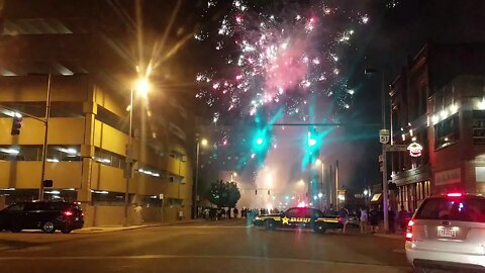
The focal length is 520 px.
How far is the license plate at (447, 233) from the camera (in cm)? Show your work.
Edges: (437, 232), (455, 233)
True size ≈ 33.4 cm
Size in pixels = √((455 − 437)² + (233 − 232)²) = 18 px
Distance from the camera = focal length × true size ÷ size in pixels = 520 × 33.4 ÷ 18 = 964.9 cm
